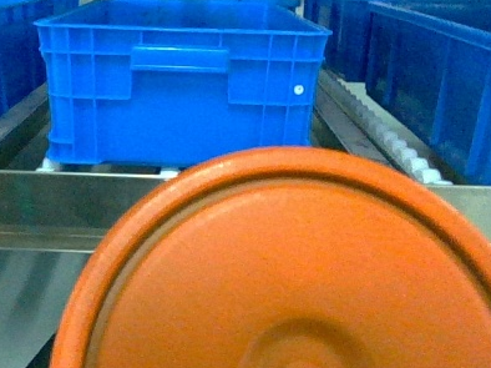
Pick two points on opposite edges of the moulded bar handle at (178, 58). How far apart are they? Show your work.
True size ~ 10.3 cm
Edges: (131, 57), (228, 61)
Size in the image = sqrt((228 - 131)**2 + (61 - 57)**2) = 97 px
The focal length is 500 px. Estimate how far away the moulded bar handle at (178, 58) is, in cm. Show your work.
Distance = focal length * true size / size in the image = 500 * 10.3 / 97 = 53.1 cm
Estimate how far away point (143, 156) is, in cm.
59.8
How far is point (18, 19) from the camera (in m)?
0.807
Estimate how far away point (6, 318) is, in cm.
85.5
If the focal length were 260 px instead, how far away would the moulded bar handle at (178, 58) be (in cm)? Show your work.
Distance = focal length * true size / size in the image = 260 * 10.3 / 97 = 27.6 cm
